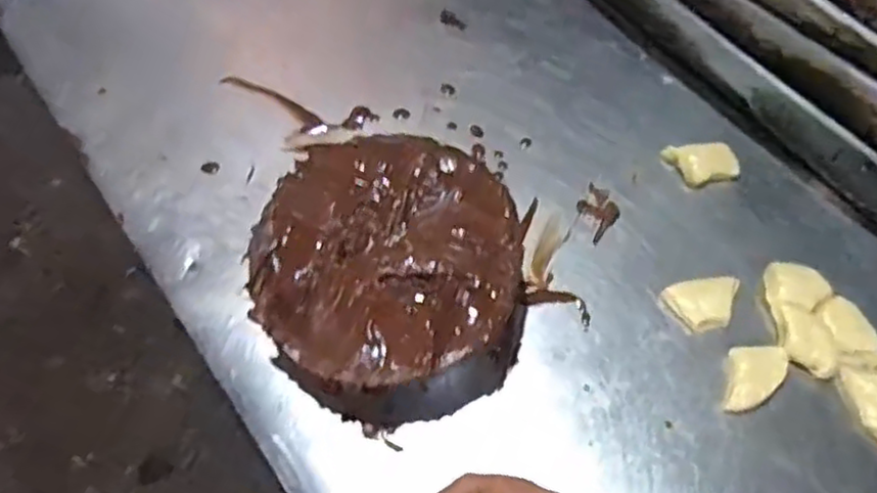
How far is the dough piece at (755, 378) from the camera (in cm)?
49.8
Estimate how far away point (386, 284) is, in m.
0.467
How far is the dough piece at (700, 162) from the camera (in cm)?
58.4
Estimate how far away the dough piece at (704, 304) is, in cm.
52.4
